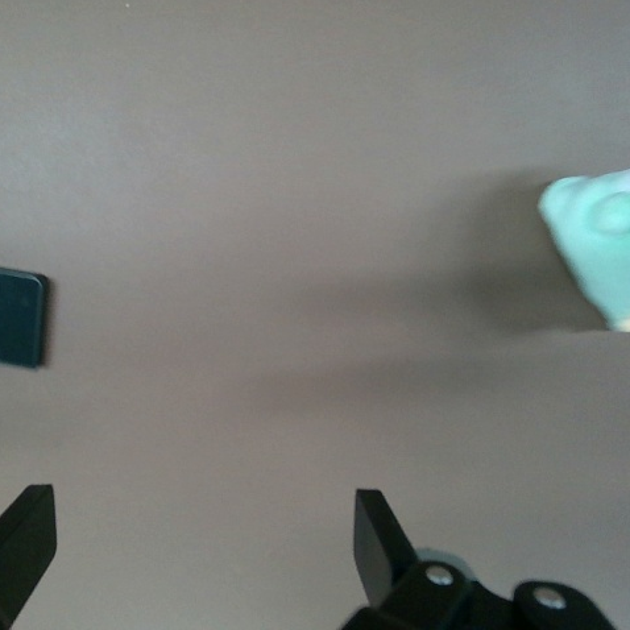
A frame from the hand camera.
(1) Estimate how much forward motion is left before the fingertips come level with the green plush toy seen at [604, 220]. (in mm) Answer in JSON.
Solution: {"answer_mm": 185}
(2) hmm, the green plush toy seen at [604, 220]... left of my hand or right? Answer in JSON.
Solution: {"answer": "right"}
